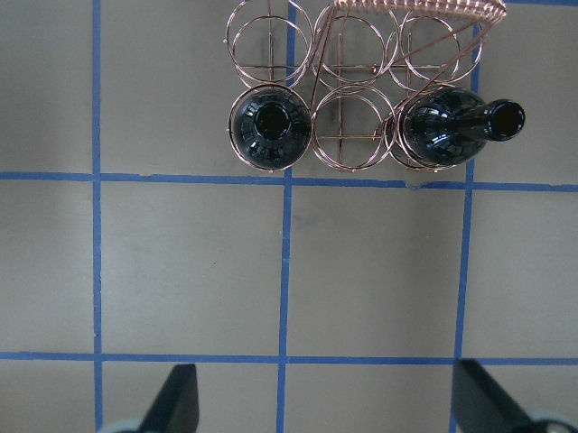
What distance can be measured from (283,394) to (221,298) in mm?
156

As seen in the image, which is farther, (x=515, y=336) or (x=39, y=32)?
(x=515, y=336)

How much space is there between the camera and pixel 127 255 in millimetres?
541

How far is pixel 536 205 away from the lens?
55.1 centimetres

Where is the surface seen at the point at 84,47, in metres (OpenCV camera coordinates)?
(-0.261, -0.207, 0.516)

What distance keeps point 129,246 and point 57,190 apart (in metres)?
0.12

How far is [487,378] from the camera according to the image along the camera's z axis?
0.421 ft

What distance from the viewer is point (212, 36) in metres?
0.52

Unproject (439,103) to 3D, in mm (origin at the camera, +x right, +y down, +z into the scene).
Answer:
(128, -98, 368)

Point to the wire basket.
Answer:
[343, 135]

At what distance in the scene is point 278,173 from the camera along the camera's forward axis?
537mm

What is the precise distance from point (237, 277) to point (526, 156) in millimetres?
410

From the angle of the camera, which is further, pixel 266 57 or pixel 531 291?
pixel 531 291

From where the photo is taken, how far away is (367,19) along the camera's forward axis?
0.52 meters

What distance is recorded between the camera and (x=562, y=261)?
1.832 feet

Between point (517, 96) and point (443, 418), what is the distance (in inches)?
17.44

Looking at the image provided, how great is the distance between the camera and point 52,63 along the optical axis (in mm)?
517
